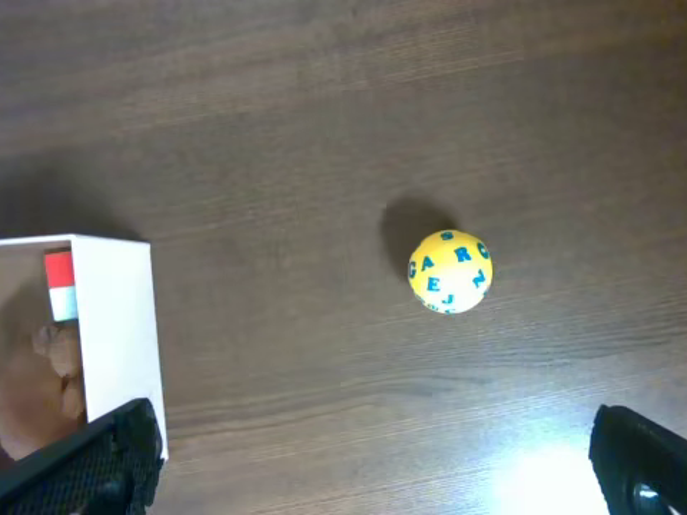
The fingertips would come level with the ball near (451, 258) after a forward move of 10 in.
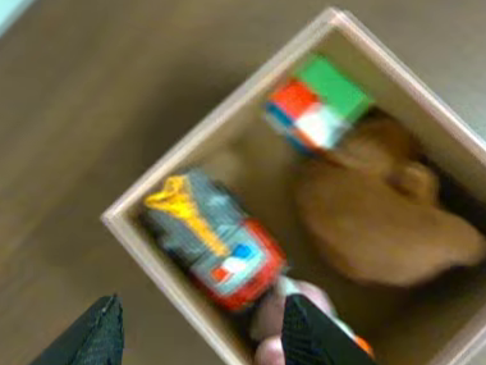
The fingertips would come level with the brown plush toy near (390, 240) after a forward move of 5 in.
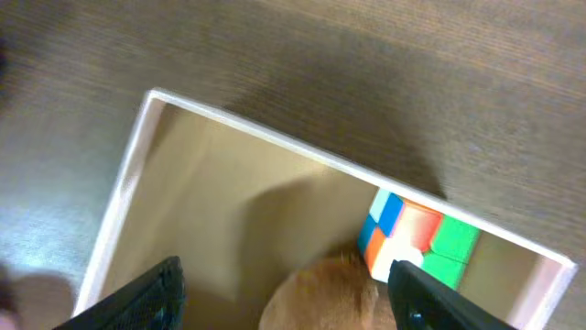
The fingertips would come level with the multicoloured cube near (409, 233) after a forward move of 3 in.
